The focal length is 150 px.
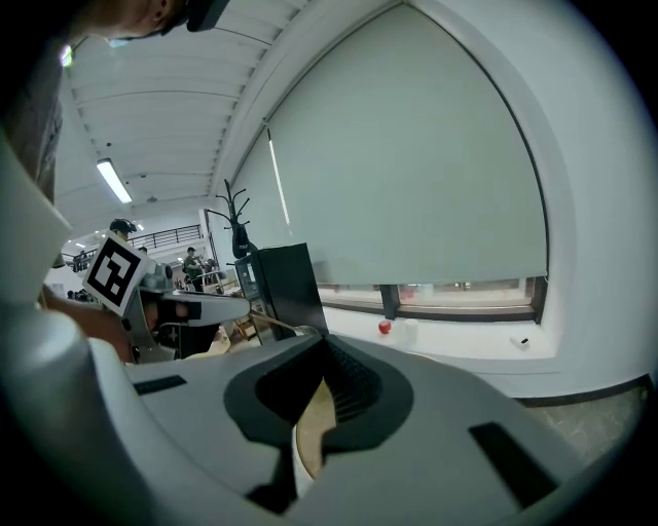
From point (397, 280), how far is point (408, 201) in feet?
1.479

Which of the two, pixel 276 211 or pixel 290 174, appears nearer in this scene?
pixel 290 174

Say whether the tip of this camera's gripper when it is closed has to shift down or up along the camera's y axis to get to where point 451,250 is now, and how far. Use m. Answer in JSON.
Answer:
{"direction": "up", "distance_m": 0.107}

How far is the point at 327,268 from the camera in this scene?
125.9cm

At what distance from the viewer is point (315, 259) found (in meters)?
1.338

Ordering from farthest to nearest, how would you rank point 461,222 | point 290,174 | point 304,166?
1. point 290,174
2. point 304,166
3. point 461,222

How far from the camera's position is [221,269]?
3.707 m

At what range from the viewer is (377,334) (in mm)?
902

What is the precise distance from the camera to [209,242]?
554.8 cm

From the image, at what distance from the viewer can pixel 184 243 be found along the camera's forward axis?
523.7cm

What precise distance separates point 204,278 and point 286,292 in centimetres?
356.1

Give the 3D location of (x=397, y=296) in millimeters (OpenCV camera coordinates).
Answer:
(487, 249, 1037)

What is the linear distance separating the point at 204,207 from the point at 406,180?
4156 mm

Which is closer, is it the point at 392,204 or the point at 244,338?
the point at 392,204

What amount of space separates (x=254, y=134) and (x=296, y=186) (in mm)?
1230

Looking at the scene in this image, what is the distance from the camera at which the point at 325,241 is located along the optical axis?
120.3 centimetres

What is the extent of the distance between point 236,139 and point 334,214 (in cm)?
186.7

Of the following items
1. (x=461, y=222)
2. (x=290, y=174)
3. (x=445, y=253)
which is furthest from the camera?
(x=290, y=174)

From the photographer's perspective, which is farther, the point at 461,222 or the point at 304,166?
the point at 304,166

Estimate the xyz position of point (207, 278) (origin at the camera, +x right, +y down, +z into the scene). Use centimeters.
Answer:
(-310.4, 45.3, 339.6)

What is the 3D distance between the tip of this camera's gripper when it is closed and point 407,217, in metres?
0.826

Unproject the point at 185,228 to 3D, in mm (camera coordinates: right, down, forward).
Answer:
(-6176, -1415, 5278)

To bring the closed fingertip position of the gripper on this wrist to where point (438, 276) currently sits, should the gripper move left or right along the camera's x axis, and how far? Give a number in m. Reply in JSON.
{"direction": "right", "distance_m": 0.576}

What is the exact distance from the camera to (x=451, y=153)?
52.1cm

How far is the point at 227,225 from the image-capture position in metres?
2.563

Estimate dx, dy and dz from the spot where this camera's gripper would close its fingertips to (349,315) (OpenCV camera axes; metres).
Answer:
(0.176, 0.397, 1.129)

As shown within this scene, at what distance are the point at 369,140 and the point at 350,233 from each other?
23.49 inches
